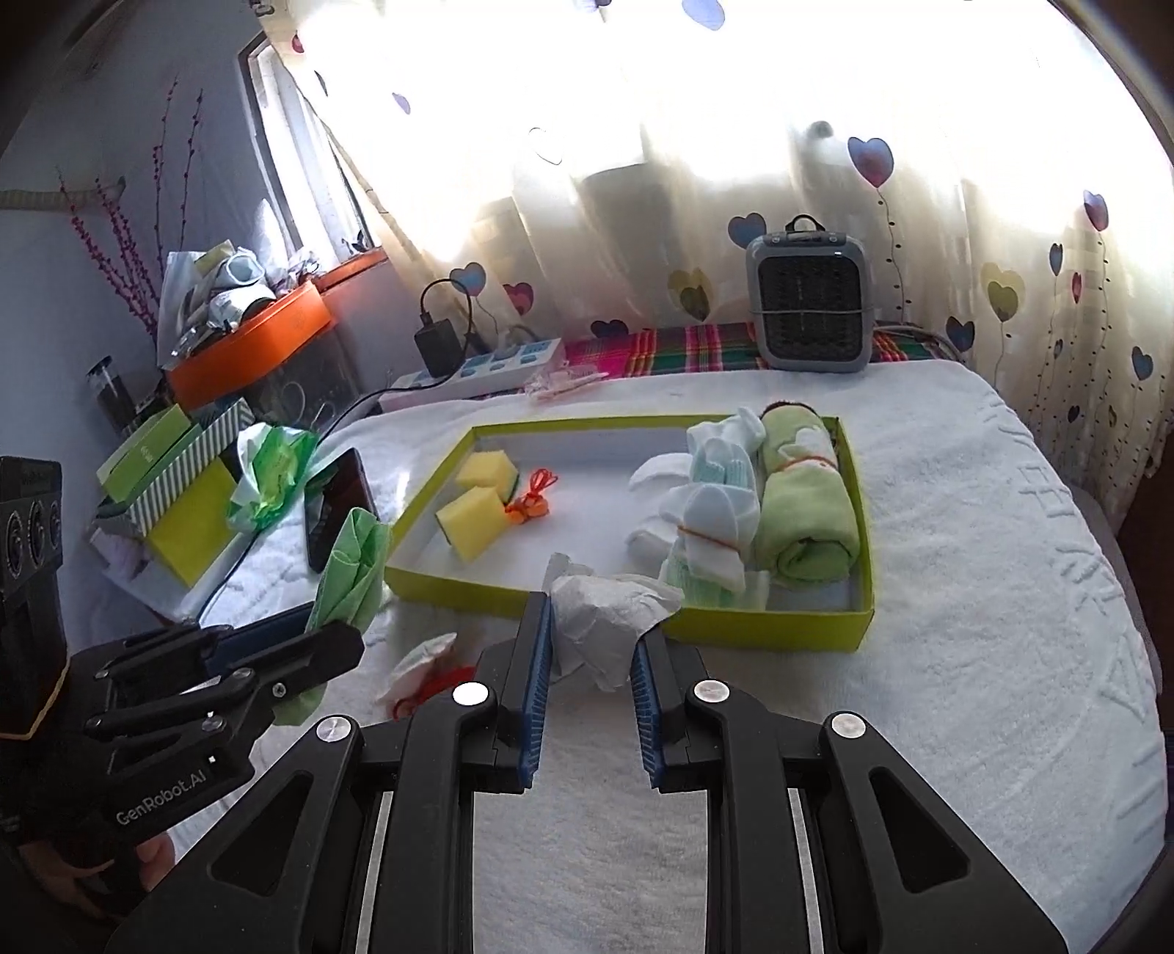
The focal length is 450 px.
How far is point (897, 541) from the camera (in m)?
0.211
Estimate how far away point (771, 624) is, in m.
0.174
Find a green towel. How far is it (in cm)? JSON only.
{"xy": [808, 538], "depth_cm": 19.2}
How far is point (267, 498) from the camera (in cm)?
42.2
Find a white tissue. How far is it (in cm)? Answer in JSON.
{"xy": [601, 614], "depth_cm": 9.8}
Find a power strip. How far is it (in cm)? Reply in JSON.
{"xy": [483, 376], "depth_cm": 51.2}
